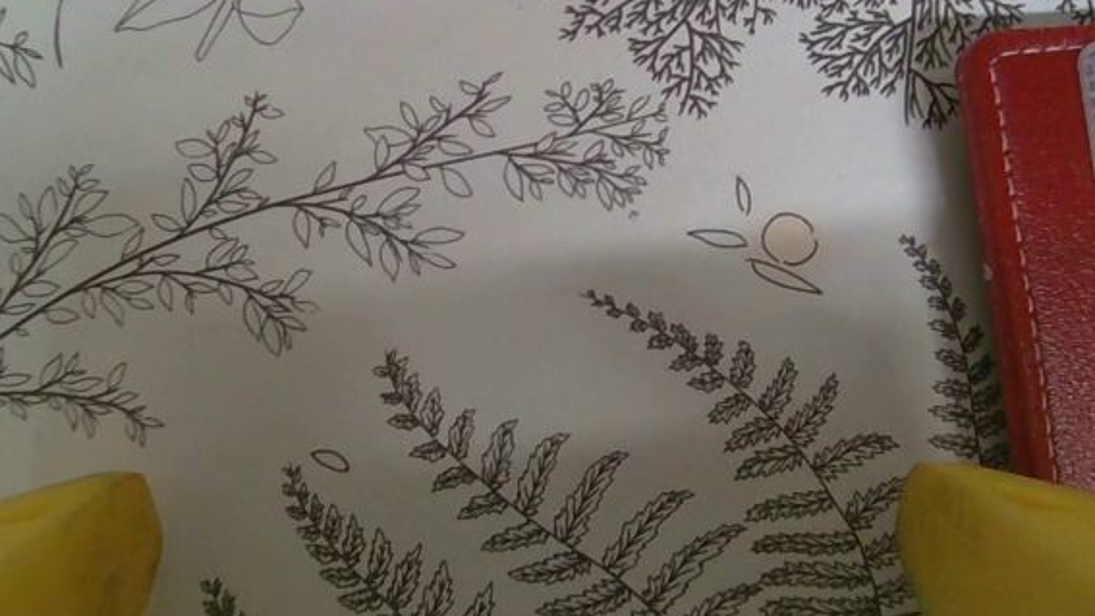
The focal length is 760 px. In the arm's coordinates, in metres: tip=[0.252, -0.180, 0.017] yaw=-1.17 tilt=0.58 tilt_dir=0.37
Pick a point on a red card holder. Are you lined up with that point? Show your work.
Red card holder: at (1030, 143)
Where the gripper would land: (528, 493)
Error right in the picture ≈ 0.064 m
Error up in the picture ≈ 0.043 m
Picture right, in the arm's axes = (cos(yaw), sin(yaw)) = (cos(-1.17), sin(-1.17)) = (0.390, -0.921)
Picture up, in the arm's axes = (-sin(yaw), cos(yaw)) = (0.921, 0.390)
Move = error right * picture right + error up * picture up = 0.064 * (0.390, -0.921) + 0.043 * (0.921, 0.390) = (0.065, -0.042) m
Goal = tip + move = (0.252, -0.180) + (0.065, -0.042) = (0.317, -0.222) m
Distance to move = sqrt(0.065^2 + (-0.042)^2) = 0.077 m
Lined up (within 0.02 m)? 0.077 >= 0.02, so no
